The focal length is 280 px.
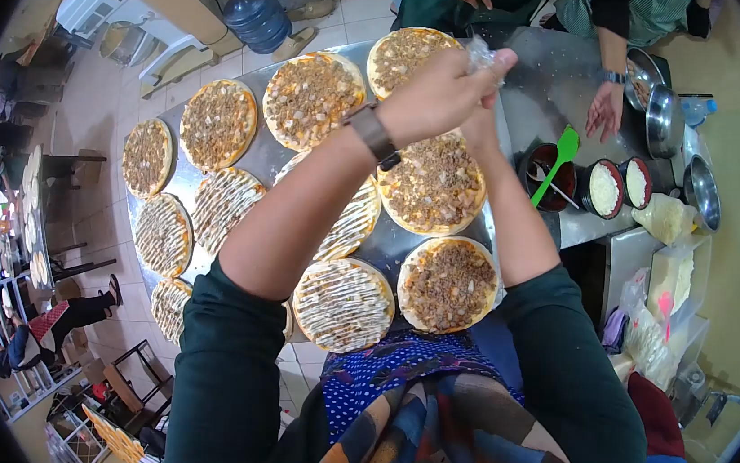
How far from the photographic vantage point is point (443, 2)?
0.452 meters

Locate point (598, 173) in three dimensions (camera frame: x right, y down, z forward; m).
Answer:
(0.536, -0.132, 0.469)

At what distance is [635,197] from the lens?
0.455 meters

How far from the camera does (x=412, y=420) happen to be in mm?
178

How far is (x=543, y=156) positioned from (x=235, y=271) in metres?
0.620

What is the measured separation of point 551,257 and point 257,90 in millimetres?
603

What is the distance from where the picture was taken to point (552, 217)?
523 millimetres

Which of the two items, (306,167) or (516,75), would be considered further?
(516,75)

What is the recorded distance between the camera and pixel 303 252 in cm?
21.5

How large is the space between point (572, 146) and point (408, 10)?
1.700 feet

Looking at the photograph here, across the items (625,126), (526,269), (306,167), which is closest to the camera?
(306,167)

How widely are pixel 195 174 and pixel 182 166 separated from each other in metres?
0.049

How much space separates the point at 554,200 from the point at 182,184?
84.0cm

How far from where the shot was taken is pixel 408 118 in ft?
0.587

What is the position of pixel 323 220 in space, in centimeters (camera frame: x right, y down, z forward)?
(-3.5, -0.8, 20.8)

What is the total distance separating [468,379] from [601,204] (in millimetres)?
567

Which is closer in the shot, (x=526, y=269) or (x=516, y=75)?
(x=526, y=269)

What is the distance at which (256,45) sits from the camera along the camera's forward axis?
1128 millimetres

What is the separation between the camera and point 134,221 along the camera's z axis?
0.528 m

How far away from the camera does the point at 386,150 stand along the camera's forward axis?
193 mm

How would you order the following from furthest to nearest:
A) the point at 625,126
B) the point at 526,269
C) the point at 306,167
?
the point at 625,126 > the point at 526,269 > the point at 306,167

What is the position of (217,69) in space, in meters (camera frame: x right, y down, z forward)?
(-0.899, -0.933, 1.220)
